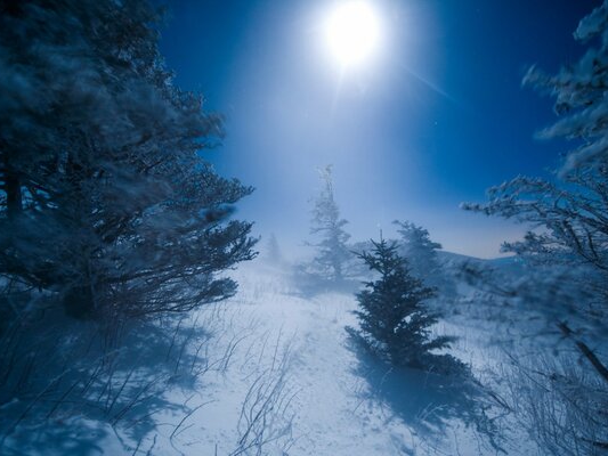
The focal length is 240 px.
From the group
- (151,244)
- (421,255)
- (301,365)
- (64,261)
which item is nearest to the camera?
(64,261)

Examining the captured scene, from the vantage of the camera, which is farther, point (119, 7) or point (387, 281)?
point (387, 281)

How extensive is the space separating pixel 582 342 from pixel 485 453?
2558 mm

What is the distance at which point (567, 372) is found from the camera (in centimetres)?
424

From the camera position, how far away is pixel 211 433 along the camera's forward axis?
2.50 metres

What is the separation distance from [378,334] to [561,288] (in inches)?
164

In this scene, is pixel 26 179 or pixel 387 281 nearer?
pixel 26 179

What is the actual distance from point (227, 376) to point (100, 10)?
487 centimetres

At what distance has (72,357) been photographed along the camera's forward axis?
9.65 ft

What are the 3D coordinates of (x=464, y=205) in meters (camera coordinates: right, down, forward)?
(2.04, -0.28, 2.90)

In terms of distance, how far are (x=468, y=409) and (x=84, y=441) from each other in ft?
16.7

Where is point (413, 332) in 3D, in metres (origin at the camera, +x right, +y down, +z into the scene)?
(2.41, 2.28, 5.07)

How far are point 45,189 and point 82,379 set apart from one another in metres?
2.08

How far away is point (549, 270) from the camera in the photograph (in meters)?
1.78

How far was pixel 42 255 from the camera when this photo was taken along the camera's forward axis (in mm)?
2655

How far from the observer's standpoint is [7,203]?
9.45ft

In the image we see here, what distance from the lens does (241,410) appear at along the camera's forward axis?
3025 millimetres

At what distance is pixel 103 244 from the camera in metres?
2.90

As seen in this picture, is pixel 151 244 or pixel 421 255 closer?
pixel 151 244

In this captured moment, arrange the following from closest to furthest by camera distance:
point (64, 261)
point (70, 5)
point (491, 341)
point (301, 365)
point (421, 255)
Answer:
point (491, 341) < point (70, 5) < point (64, 261) < point (301, 365) < point (421, 255)

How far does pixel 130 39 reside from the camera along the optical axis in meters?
3.37

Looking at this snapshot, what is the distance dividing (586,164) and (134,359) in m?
5.81

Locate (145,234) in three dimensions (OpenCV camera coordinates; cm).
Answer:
(-236, 10, 367)
